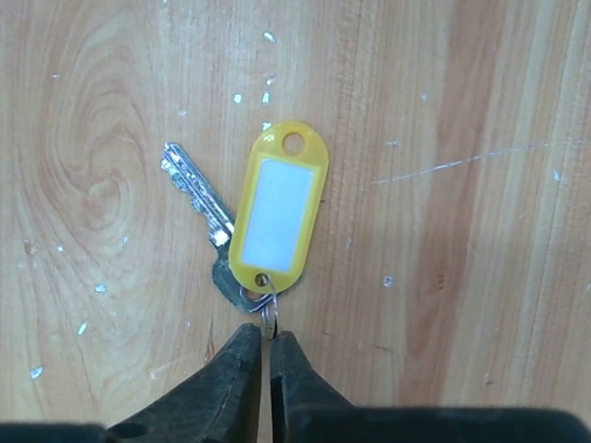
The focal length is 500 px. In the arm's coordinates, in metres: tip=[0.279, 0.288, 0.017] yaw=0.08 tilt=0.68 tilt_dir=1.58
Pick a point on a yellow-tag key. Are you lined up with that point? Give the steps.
Yellow-tag key: at (196, 196)
Spot straight below the gripper: (265, 334)
Gap right in the picture ≈ -0.019 m
Gap up in the picture ≈ 0.042 m
Picture right, in the arm's axes = (cos(yaw), sin(yaw)) = (cos(0.08), sin(0.08)) = (0.997, 0.080)
Picture up, in the arm's axes = (-sin(yaw), cos(yaw)) = (-0.080, 0.997)
Move = gap right × picture right + gap up × picture up = -0.019 × (0.997, 0.080) + 0.042 × (-0.080, 0.997) = (-0.022, 0.040) m
Target = tip + move = (0.279, 0.288) + (-0.022, 0.040) = (0.257, 0.328) m
Length of the move = √((-0.022)² + 0.040²) = 0.046 m
Lined up (within 0.02 m)? 0.046 ≥ 0.02, so no
